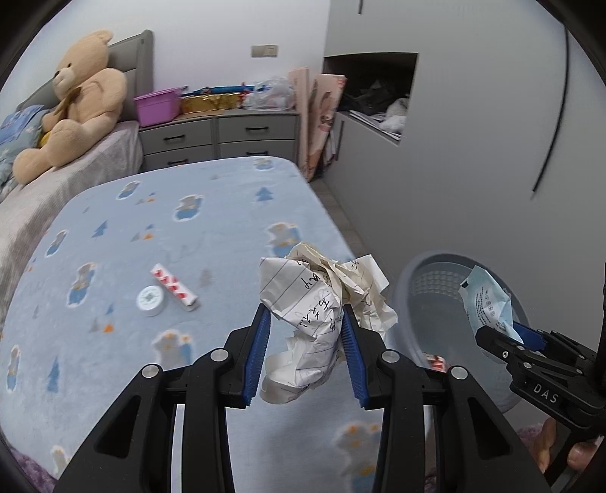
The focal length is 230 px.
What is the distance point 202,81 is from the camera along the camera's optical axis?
1.070 metres

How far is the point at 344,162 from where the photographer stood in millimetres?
1149

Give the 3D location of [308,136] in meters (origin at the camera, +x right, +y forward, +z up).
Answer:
(0.026, 1.327, 0.767)

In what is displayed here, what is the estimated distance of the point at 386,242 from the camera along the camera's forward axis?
0.871 meters

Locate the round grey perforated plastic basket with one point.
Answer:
[424,281]

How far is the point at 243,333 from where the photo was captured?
0.292ft

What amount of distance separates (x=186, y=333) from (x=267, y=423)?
128 millimetres

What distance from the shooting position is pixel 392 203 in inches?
31.46

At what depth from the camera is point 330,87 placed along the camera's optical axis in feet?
3.621

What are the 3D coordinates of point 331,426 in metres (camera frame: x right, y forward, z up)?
(0.025, 0.170, -0.152)

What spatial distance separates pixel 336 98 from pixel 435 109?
0.780 meters

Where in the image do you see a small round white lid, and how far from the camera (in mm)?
(152, 300), 231 mm

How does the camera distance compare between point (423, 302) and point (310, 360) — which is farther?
point (423, 302)

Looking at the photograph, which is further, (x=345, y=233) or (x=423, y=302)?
(x=345, y=233)

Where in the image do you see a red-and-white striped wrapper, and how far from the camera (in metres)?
[173, 286], 0.246 metres

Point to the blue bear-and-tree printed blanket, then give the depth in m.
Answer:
[212,224], 0.356 m

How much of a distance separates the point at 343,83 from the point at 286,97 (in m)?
0.333

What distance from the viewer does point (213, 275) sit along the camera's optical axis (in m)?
0.283

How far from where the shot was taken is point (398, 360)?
0.072m

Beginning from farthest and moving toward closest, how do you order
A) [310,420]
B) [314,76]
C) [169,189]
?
1. [314,76]
2. [169,189]
3. [310,420]

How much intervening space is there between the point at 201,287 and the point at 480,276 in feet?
0.986
